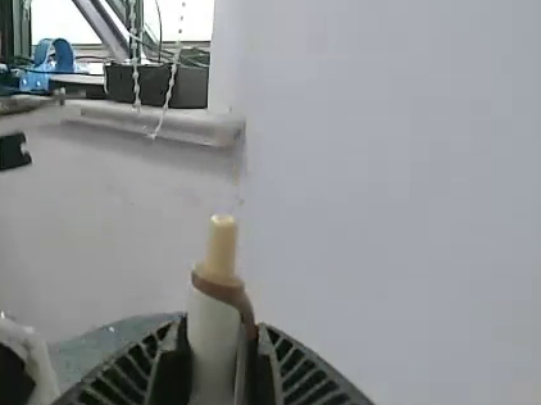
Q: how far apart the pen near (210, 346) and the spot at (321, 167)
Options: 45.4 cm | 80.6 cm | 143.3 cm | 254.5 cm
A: 45.4 cm
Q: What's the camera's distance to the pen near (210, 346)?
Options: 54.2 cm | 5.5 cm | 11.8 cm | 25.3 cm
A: 11.8 cm
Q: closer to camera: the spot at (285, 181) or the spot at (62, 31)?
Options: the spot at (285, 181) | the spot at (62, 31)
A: the spot at (285, 181)
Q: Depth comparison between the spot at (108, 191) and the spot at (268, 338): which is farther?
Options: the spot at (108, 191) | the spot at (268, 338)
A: the spot at (108, 191)
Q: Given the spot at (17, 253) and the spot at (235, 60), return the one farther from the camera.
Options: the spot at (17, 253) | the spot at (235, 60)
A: the spot at (17, 253)
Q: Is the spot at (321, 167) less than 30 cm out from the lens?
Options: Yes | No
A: No
